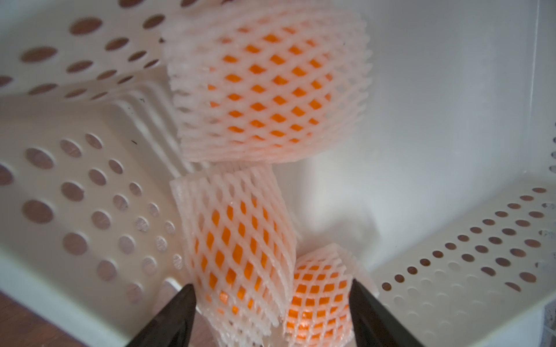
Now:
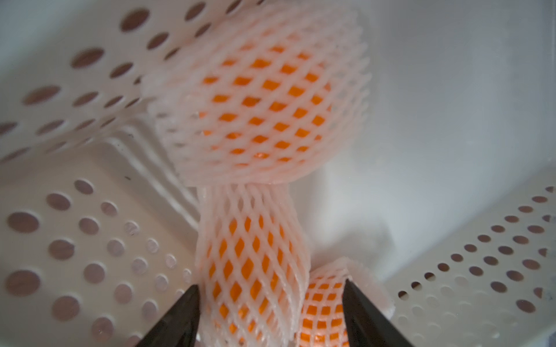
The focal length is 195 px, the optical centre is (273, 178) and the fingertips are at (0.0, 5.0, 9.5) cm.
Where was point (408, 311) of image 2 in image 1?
[390, 300]
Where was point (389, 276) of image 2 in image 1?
[375, 267]
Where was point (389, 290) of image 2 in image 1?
[374, 280]
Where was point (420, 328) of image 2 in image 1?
[401, 316]
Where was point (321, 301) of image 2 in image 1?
[310, 281]
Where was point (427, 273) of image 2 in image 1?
[410, 266]
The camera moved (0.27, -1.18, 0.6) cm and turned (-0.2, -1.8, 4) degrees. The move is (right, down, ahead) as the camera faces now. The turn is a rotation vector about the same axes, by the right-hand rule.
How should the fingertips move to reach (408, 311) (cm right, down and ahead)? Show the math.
Same point in image 1: (390, 300)
Lens distortion: small
With the camera's turn undone = (390, 300) rotated by (0.2, 1.8, -4) degrees = (407, 293)
Parallax in y = 293 - 311 = -18 px
Pixels from centre = 293 - 178 = 115 px
Depth = (focal length * move down - pixels from centre * move ahead) / parallax = (195 * (-1.18) - 115 * 0.6) / (-18) = (-230.1 - 69) / (-18) = -299.1 / (-18) = 16.6 cm
Right of the camera: about 11.6 cm
Down from the camera: about 10.6 cm
From the fingertips = (right, down, depth) - fingertips = (11.6, 10.6, 16.6) - (0.0, 5.0, 9.5) = (11.6, 5.6, 7.1) cm
Would the fingertips close on that exact spot? no
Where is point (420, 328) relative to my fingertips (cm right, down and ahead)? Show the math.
Same point in image 1: (401, 316)
Lens distortion: small
With the camera's turn undone = (401, 316) rotated by (0.2, 1.8, -4) degrees = (419, 308)
Parallax in y = 308 - 328 = -20 px
Pixels from centre = 308 - 178 = 130 px
Depth = (focal length * move down - pixels from centre * move ahead) / parallax = (195 * (-1.18) - 130 * 0.6) / (-20) = (-230.1 - 78) / (-20) = -308.1 / (-20) = 15.4 cm
Right of the camera: about 11.7 cm
Down from the camera: about 11.1 cm
From the fingertips = (right, down, depth) - fingertips = (11.7, 11.1, 15.4) - (0.0, 5.0, 9.5) = (11.7, 6.1, 5.9) cm
Would the fingertips close on that exact spot? no
